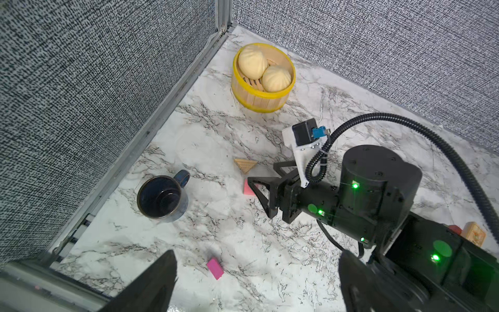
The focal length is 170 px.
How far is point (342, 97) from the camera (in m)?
0.548
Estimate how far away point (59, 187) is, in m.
0.303
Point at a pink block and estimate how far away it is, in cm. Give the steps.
Location: (214, 265)
Edge pixels: (210, 260), (220, 276)
Size in pixels = sqrt((220 - 210)^2 + (276 - 260)^2) = 19 px
Actual size: about 3.1 cm
Distance = focal length * actual size / size in pixels = 170 * 3.1 / 19 = 27.7 cm
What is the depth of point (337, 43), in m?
0.551
